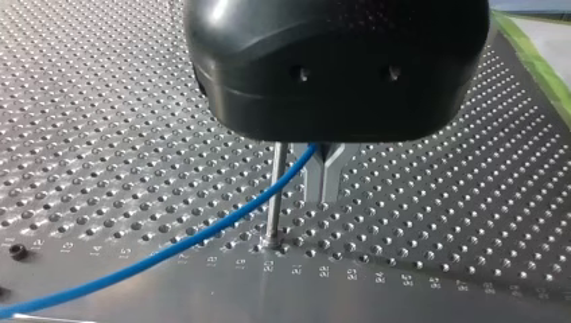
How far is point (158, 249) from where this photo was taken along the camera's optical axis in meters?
0.291

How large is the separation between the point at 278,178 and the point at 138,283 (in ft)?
0.376

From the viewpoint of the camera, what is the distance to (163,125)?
15.72 inches

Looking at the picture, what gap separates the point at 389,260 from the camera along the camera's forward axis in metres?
0.305

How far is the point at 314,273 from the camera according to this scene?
0.289 meters

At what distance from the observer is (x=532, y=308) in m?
0.286

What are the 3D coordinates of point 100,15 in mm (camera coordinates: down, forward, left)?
(-223, 576, 266)

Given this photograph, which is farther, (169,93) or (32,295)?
(169,93)

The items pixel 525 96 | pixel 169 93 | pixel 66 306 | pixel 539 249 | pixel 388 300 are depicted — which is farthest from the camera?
pixel 525 96

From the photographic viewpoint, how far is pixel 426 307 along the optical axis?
0.911ft

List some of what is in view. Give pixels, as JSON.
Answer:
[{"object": "housing", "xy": [337, 67]}, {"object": "post", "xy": [276, 199]}, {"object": "cable", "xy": [222, 218]}]

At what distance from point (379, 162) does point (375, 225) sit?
0.274ft

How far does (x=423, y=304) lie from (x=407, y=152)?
172 mm

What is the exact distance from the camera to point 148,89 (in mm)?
445

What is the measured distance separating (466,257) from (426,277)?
0.043 meters

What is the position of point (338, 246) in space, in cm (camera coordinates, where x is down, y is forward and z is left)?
(5.5, 30.9, -3.7)

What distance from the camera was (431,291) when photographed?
28.8cm

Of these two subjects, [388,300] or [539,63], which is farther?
[539,63]
